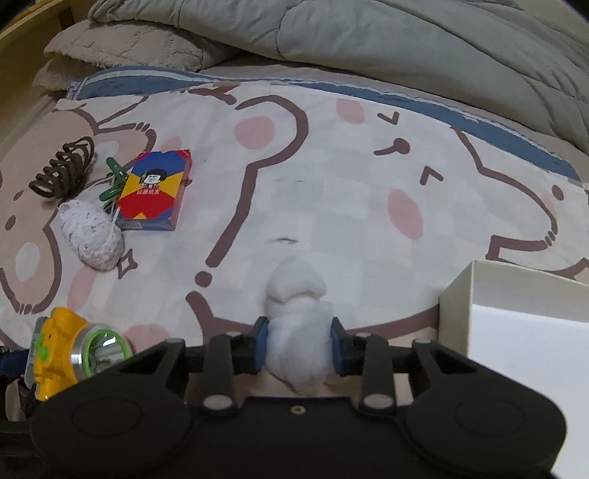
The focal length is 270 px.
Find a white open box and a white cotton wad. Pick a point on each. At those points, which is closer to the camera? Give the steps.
White open box: pixel (515, 331), depth ≈ 15.9 cm
White cotton wad: pixel (298, 324), depth ≈ 12.4 cm
Compare the depths: 12.4 < 15.9
Closer: white cotton wad
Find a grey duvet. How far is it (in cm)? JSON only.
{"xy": [368, 33], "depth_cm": 32.7}
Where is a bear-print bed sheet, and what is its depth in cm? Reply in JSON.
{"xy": [331, 206], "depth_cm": 21.9}
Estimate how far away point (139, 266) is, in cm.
19.5
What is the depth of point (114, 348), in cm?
12.9
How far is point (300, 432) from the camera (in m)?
0.048
